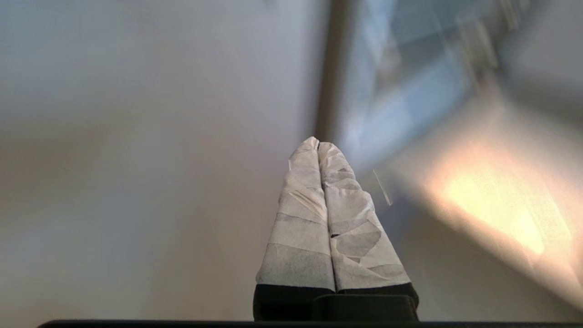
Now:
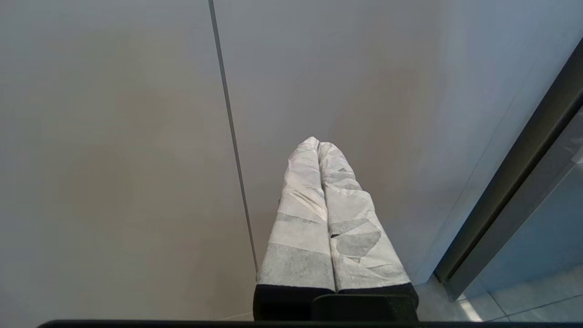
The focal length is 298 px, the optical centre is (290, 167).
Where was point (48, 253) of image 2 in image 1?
out of view
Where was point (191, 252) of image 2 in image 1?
out of view
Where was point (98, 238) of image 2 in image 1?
out of view
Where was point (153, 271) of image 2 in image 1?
out of view
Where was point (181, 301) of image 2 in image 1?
out of view
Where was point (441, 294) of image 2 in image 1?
out of view
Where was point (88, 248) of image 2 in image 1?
out of view
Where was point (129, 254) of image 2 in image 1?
out of view
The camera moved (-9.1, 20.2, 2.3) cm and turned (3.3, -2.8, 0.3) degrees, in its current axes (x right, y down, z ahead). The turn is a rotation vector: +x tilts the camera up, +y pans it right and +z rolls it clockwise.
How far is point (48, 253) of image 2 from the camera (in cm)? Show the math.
Match in image 1: out of view, so can't triangulate
Estimated depth ~ 47.1 cm
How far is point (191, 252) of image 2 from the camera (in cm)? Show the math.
Match in image 1: out of view, so can't triangulate
Estimated depth ~ 55.8 cm
